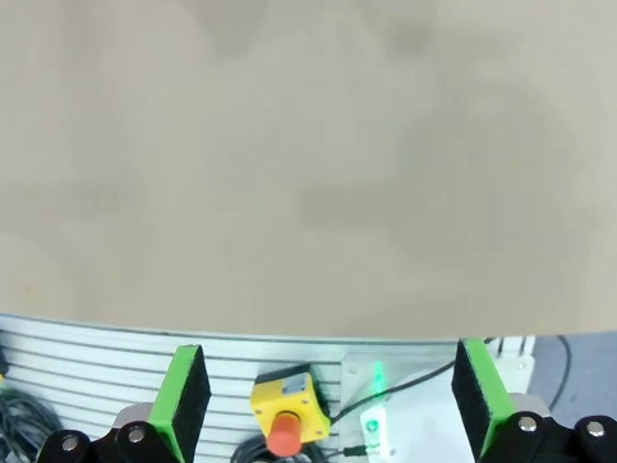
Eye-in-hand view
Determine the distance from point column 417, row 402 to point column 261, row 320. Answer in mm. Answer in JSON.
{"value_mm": 241}
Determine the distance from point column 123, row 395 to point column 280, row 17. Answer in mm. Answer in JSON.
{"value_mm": 535}
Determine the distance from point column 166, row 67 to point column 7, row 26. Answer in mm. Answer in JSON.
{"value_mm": 157}
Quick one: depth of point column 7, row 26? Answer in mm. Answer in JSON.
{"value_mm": 299}
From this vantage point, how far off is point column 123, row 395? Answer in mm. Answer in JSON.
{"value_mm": 589}
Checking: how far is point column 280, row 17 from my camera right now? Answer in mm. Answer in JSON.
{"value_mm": 293}
